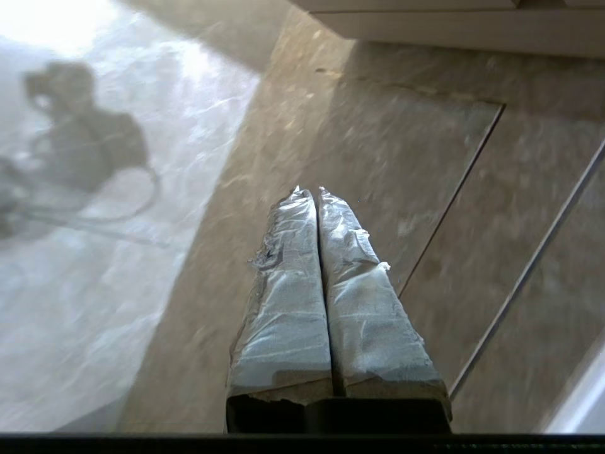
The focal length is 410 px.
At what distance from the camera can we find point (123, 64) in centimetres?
57.9

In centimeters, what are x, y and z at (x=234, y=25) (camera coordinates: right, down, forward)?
(-11.0, -32.0, 64.0)

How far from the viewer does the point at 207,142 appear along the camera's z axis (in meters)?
0.693

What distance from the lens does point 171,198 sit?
0.698 meters

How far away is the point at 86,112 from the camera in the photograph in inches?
22.76

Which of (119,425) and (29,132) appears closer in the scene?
(29,132)

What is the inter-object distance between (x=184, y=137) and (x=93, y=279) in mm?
290

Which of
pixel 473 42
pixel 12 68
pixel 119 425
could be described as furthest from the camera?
pixel 119 425

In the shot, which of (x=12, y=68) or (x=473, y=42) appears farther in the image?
(x=12, y=68)

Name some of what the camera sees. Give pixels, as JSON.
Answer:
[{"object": "cabinet", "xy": [491, 31]}, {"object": "marble floor", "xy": [391, 164]}]

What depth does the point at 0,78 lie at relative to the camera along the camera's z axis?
1.670 ft

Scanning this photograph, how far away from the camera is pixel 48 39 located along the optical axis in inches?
20.49

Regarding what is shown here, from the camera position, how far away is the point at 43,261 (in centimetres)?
62.6

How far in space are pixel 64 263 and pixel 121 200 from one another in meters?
0.140

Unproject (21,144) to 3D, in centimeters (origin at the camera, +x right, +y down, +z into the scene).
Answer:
(-39.9, -11.7, 55.0)

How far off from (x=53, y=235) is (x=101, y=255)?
3.22 inches

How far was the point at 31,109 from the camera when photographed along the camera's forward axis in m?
0.541

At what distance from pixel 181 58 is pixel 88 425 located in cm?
72.7
